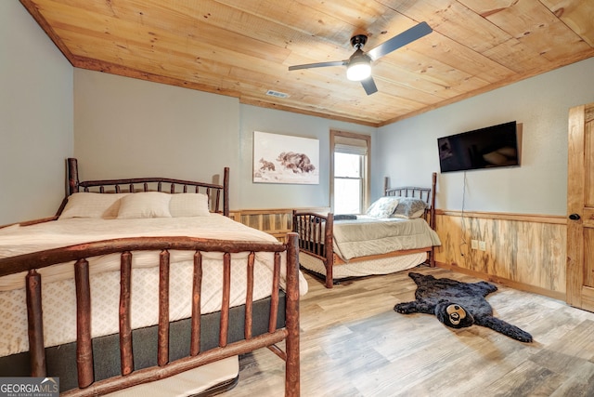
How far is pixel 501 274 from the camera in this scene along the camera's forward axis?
2963 millimetres

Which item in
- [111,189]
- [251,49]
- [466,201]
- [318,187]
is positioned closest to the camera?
[251,49]

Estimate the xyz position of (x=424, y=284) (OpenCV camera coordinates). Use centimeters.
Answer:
(146, 97, 284)

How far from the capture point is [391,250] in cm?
316

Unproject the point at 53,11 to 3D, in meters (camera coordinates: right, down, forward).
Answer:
(-1.82, -1.40, 1.87)

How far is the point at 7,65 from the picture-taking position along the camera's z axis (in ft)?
5.37

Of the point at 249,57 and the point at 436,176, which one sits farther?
the point at 436,176

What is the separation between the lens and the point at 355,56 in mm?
2051

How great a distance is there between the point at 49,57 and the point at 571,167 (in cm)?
482

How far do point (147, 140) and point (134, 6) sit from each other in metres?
1.43

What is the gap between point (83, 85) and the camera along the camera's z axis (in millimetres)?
2629

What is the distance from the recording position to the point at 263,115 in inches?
146

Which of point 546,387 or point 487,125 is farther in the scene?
point 487,125

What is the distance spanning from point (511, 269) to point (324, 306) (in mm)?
2301

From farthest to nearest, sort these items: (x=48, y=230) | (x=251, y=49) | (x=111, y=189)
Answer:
(x=111, y=189)
(x=251, y=49)
(x=48, y=230)

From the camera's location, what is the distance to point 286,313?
124 centimetres

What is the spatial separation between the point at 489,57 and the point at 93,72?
13.3 feet

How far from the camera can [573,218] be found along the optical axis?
2340mm

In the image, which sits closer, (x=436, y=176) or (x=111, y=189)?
(x=111, y=189)

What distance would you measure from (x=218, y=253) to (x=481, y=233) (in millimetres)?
3420

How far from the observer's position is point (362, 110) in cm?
399

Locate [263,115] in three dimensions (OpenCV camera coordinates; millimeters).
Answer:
(-506, -1233, 3719)

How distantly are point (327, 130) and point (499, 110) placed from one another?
229 cm
